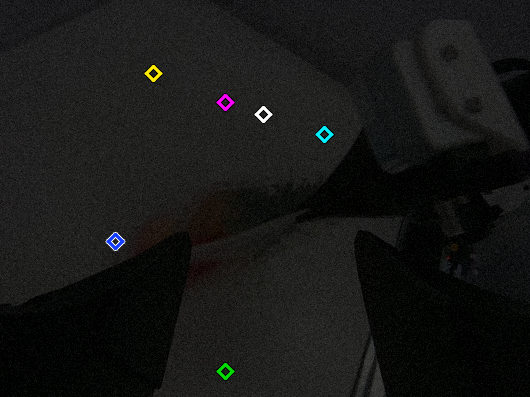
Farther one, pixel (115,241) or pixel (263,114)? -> Pixel (263,114) is more distant.
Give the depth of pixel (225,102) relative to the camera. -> I'd say 23.4 inches.
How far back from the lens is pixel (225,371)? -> It's 15.0 inches away.
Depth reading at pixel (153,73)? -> The camera is 22.5 inches from pixel (153,73).
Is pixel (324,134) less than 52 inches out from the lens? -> Yes.
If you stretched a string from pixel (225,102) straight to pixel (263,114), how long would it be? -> Approximately 2.9 inches.
